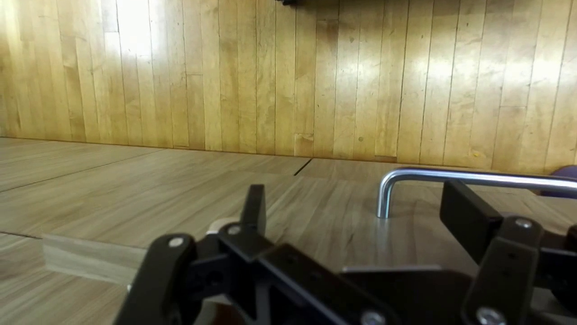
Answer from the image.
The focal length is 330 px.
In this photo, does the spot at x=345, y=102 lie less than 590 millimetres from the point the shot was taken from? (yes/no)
no
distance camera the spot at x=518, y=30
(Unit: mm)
Approximately 775 millimetres.
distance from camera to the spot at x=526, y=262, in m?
0.086 metres from the camera.
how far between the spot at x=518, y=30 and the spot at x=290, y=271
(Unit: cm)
Somewhere around 93.2 centimetres.
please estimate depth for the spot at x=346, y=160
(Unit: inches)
33.8 inches.
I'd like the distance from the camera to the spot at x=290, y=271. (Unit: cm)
About 8.4 centimetres.
